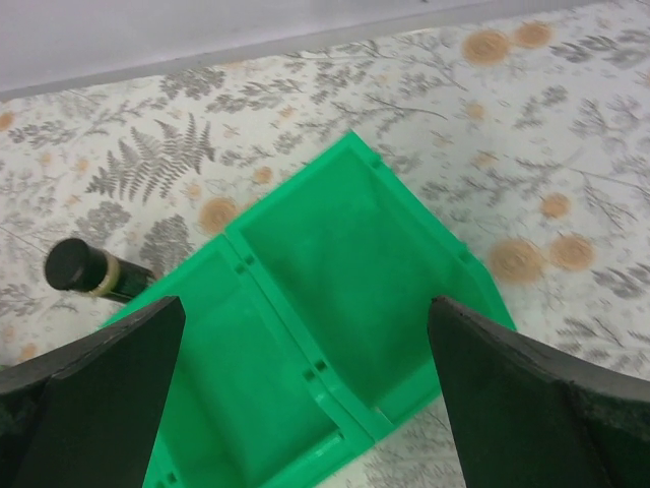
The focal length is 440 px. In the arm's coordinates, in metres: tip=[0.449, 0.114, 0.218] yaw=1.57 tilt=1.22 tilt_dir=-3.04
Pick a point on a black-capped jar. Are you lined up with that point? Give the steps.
Black-capped jar: pixel (84, 269)
Where the gripper would land if it went straight down: (382, 357)
Offset right in the picture ~ -0.200 m
Offset up in the picture ~ 0.060 m
Picture right, in the arm's axes = (cos(yaw), sin(yaw)) = (cos(1.57), sin(1.57)) = (0.001, 1.000)
Picture up, in the arm's axes = (-sin(yaw), cos(yaw)) = (-1.000, 0.001)
Move = offset right * picture right + offset up * picture up = -0.200 * (0.001, 1.000) + 0.060 * (-1.000, 0.001) = (-0.060, -0.200) m
Target = tip + move = (0.449, 0.114) + (-0.060, -0.200) = (0.389, -0.086) m
Distance to move = sqrt((-0.060)**2 + (-0.200)**2) = 0.209 m
Lined up (within 0.02 m)? 0.209 >= 0.02, so no
